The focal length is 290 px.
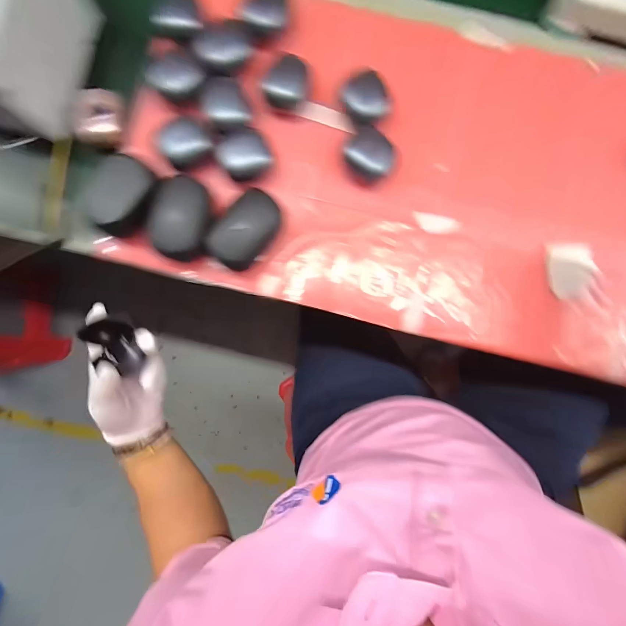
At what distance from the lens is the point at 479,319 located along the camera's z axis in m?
0.321

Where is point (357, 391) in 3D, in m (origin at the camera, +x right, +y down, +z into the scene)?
(0.080, 0.141, 0.517)

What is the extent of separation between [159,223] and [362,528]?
0.315 m

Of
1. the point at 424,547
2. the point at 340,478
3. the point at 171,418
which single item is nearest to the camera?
the point at 424,547

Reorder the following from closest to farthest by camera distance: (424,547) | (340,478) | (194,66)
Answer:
(424,547) → (340,478) → (194,66)

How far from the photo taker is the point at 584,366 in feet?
1.052

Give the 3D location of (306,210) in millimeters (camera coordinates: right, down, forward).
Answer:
(-7, -113, 317)

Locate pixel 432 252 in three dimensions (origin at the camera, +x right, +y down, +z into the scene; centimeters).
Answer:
(13.3, -6.8, 32.1)

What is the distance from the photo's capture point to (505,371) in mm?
677

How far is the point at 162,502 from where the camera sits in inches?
12.53

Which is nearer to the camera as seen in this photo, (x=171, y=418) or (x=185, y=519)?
(x=185, y=519)

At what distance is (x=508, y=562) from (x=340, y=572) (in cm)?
10.6

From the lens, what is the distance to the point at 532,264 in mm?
317

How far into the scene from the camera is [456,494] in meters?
0.221

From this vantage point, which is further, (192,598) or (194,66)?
(194,66)

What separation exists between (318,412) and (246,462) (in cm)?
63.4

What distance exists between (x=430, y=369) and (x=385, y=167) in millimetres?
627

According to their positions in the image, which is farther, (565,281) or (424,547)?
(565,281)

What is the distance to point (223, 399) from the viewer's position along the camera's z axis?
3.377 ft

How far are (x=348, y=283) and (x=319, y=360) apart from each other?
0.827ft

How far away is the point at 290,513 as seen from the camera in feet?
0.781

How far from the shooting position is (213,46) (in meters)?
0.309

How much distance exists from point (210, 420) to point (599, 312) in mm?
1044
